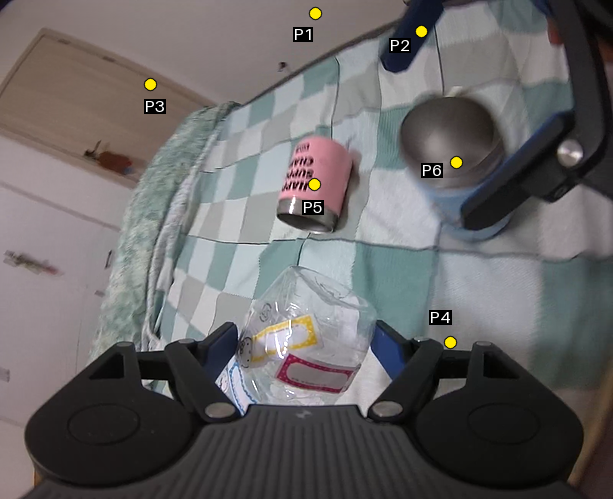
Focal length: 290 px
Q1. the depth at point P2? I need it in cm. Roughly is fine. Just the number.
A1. 10

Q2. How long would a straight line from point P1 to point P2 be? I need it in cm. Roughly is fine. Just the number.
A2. 141

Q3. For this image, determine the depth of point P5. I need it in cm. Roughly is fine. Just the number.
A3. 30

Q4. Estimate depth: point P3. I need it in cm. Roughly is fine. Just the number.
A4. 154

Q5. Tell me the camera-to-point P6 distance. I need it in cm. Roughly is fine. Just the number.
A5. 13

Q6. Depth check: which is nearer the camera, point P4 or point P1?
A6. point P4

